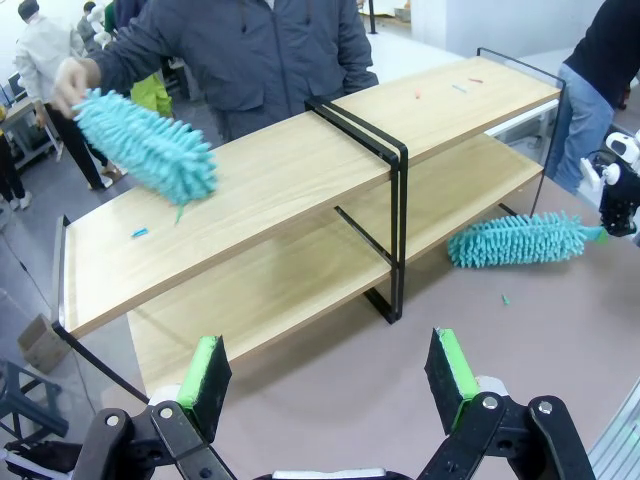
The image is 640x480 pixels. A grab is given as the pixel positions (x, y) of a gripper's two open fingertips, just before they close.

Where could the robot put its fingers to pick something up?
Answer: [[322, 133], [370, 117]]

